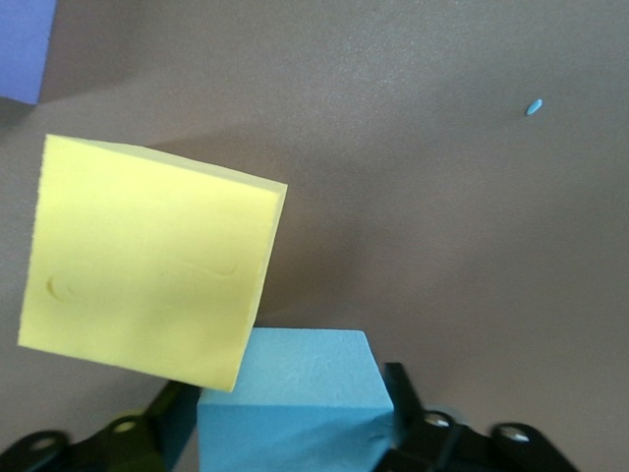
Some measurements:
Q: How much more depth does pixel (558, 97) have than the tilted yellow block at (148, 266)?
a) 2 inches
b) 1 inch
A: a
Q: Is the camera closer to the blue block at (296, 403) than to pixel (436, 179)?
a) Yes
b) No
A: a
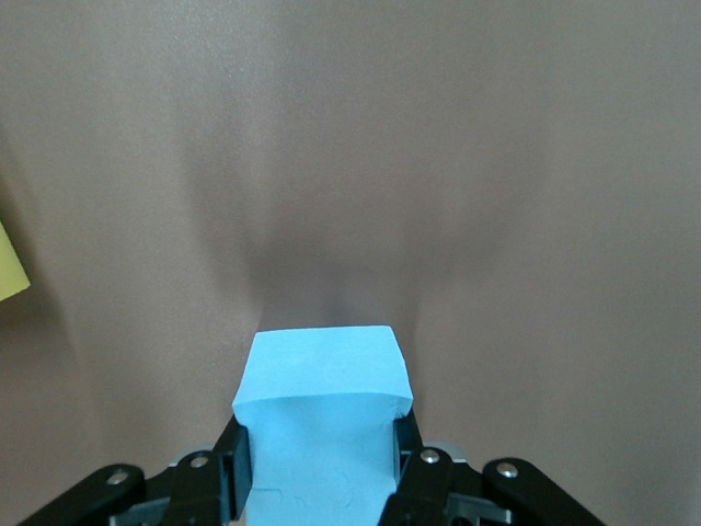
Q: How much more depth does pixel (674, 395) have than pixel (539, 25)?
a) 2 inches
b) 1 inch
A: a
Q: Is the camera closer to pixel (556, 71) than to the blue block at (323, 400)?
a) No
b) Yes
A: a
